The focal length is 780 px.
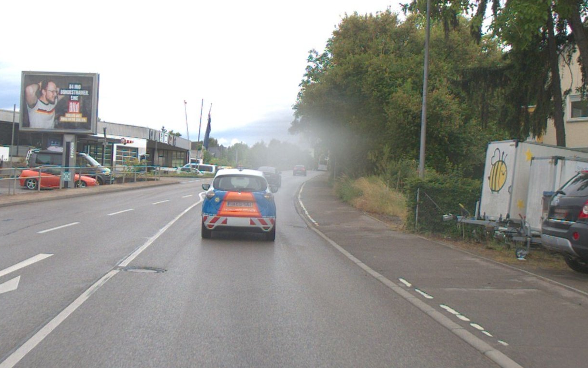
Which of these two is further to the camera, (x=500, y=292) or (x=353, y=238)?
(x=353, y=238)

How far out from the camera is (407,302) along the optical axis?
371 inches

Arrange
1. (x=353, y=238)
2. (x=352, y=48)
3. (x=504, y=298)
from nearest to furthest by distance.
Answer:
(x=504, y=298)
(x=353, y=238)
(x=352, y=48)

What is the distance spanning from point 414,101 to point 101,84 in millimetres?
15597

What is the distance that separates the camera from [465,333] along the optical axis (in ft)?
25.5

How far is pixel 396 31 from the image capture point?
142 feet

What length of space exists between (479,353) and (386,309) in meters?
2.06

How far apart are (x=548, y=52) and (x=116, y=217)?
47.1 ft

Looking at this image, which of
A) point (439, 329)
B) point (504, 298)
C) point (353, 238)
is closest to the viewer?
point (439, 329)

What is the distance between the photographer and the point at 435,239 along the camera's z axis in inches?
722

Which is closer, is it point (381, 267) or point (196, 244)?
point (381, 267)

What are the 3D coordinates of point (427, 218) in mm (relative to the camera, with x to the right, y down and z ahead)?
(3594, 890, 21383)

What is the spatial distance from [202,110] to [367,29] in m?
30.3

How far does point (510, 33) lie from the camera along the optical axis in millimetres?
19227

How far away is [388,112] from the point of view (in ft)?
138

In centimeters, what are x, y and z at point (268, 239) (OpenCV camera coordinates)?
(-57, 117, 1721)

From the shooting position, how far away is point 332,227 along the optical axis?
21804 mm

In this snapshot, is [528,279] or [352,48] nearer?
[528,279]

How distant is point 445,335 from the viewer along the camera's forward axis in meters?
7.68

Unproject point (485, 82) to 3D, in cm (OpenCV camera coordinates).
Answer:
(637, -321, 2640)

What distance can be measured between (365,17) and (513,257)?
109 feet

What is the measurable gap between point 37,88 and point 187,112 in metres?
37.2

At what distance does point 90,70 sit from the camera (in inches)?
1464
